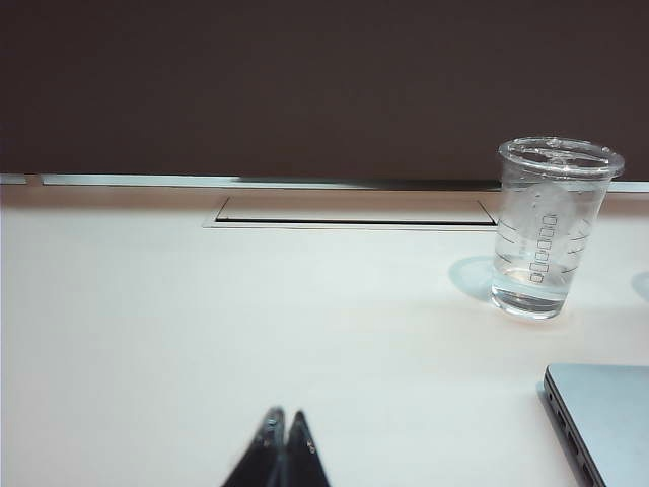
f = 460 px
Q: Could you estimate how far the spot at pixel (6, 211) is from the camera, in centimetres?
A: That's 65.0 centimetres.
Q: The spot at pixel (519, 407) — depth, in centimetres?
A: 33.2 centimetres.
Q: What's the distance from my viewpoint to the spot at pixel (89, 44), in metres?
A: The depth is 0.626 metres.
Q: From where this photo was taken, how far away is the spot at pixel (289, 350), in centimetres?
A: It's about 38.5 centimetres away.
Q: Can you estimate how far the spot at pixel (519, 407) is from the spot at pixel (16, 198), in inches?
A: Around 28.9 inches.
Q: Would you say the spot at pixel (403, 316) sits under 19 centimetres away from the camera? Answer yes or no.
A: no
